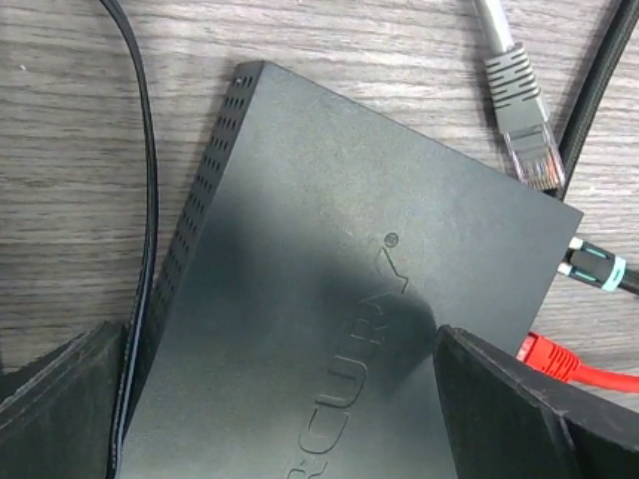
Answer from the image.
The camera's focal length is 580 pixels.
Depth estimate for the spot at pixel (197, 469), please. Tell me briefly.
Estimated at 5.5 inches.
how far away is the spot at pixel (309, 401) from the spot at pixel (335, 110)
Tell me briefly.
Best guess: 2.8 inches.
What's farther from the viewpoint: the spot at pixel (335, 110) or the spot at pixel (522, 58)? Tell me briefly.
The spot at pixel (522, 58).
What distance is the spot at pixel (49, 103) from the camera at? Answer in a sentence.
It's roughly 5.2 inches from the lens.
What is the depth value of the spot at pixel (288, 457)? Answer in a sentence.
The spot at pixel (288, 457) sits about 5.8 inches away.
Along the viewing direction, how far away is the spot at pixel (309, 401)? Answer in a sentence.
The camera is 5.7 inches from the spot at pixel (309, 401).
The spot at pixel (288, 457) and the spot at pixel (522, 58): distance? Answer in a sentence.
I'd say 4.8 inches.
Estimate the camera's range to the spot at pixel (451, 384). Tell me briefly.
5.3 inches.
